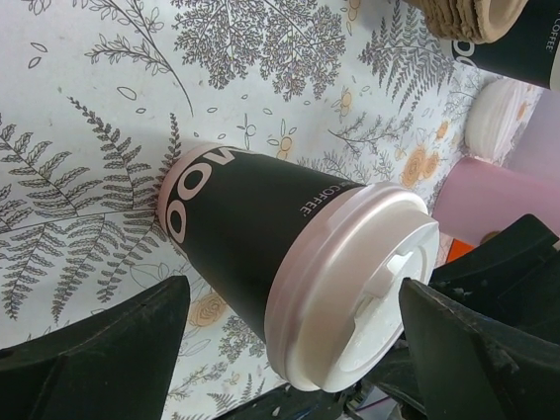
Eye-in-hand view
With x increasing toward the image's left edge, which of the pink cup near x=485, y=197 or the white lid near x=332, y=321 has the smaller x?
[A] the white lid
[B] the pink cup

B

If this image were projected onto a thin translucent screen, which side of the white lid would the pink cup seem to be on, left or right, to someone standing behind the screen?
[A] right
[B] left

B

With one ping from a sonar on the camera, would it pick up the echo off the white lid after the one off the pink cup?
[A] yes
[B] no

B

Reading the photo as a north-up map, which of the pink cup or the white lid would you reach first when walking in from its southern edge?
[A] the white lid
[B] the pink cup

A

